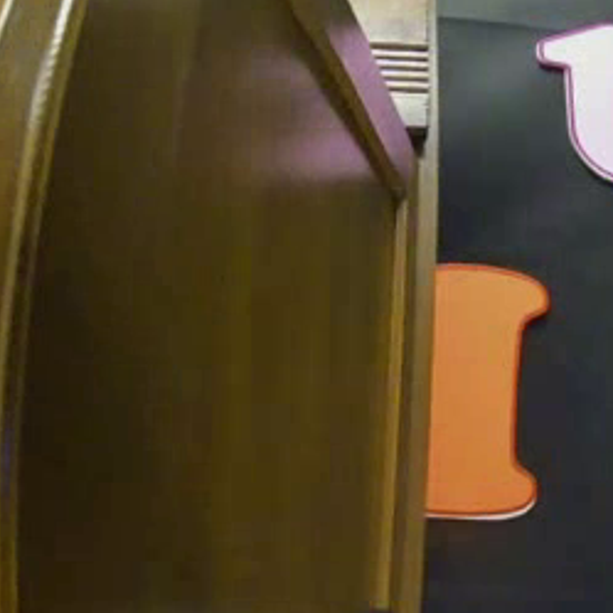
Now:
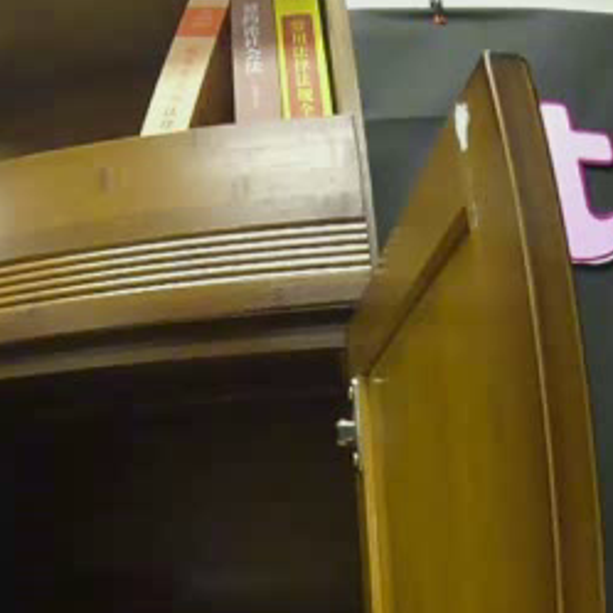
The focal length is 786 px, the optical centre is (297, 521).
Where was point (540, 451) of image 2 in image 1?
moved
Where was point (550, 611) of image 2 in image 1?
moved
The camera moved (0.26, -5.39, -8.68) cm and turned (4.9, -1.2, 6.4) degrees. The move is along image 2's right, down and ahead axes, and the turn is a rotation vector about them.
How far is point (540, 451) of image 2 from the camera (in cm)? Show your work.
Match in image 1: it moved, so can't triangulate
Depth ≈ 15.0 cm
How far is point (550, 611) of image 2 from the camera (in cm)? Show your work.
Match in image 1: it moved, so can't triangulate
Depth ≈ 15.0 cm
